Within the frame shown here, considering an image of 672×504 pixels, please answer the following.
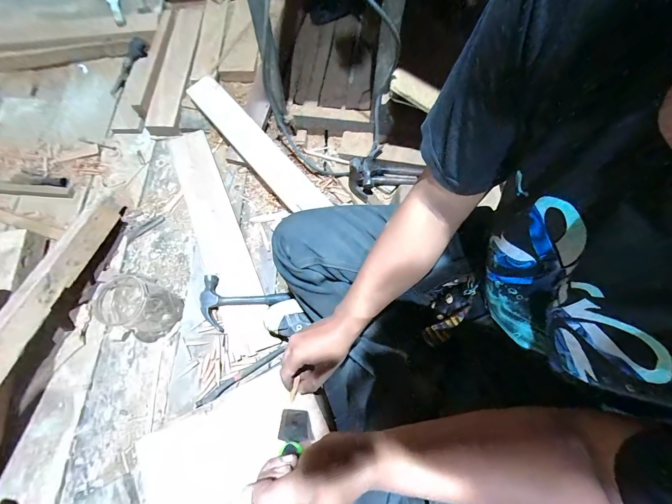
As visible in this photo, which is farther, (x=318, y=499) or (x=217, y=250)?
(x=217, y=250)

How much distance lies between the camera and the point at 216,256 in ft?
2.40

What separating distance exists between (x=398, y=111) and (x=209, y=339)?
780mm

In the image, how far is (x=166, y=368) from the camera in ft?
2.12

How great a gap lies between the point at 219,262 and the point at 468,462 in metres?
0.65

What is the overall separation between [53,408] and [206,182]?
2.045ft

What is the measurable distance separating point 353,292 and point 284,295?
0.960ft

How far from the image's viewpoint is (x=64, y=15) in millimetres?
960

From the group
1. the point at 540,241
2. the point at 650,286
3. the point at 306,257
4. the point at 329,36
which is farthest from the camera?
the point at 329,36

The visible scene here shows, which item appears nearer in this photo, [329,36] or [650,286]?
[650,286]

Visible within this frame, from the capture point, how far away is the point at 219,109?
0.86 meters

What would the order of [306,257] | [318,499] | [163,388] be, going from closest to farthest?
[318,499], [306,257], [163,388]

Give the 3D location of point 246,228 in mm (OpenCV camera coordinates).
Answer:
(-242, -63, 765)

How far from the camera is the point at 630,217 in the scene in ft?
0.59

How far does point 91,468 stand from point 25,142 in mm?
971

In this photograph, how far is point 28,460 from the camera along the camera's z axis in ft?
1.97

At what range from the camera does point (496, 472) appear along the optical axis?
0.25 meters

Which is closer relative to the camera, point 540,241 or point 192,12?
point 540,241

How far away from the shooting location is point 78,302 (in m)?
0.70

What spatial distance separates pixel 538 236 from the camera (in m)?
0.25

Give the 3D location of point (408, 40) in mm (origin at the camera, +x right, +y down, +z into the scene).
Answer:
(160, -465, 629)

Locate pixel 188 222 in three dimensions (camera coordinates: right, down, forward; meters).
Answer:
(-0.399, -0.081, 0.770)

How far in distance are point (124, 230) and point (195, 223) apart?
190 millimetres
